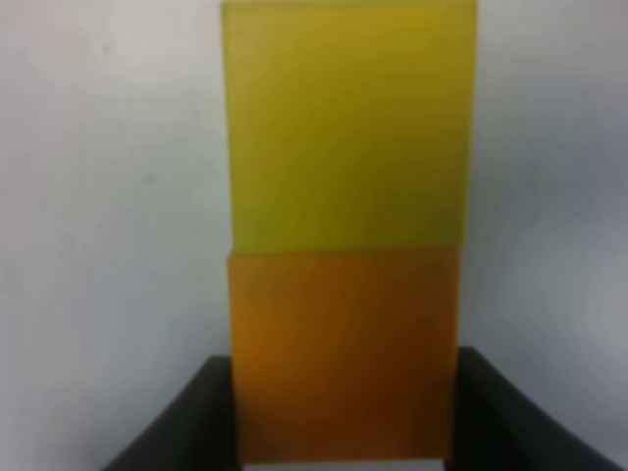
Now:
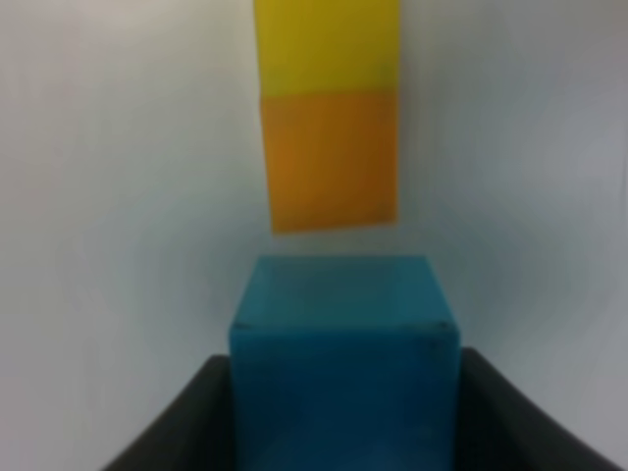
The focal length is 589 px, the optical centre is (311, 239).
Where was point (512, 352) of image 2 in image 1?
out of view
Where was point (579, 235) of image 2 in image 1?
out of view
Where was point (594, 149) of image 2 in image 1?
out of view
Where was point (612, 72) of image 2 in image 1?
out of view
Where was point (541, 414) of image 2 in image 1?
on the gripper
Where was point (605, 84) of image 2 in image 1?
out of view
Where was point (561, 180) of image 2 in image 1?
out of view
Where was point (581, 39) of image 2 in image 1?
out of view
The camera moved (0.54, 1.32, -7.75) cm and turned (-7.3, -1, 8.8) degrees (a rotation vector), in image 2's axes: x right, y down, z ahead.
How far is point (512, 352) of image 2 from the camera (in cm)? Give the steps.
Match in image 1: out of view, so can't triangulate
Depth by eye: about 22.3 cm
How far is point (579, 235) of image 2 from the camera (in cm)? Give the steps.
Match in image 1: out of view, so can't triangulate
Depth by eye: about 21.1 cm
